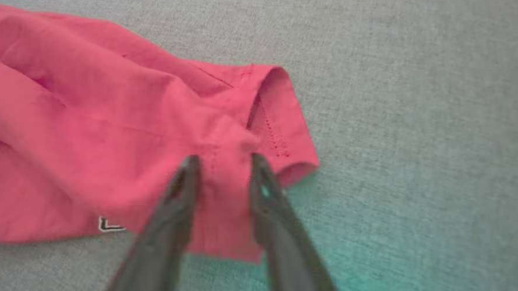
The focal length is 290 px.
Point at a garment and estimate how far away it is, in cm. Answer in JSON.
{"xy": [50, 124], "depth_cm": 12.7}
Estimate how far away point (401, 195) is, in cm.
11.5
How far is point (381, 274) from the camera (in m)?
0.104
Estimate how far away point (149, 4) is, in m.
0.209
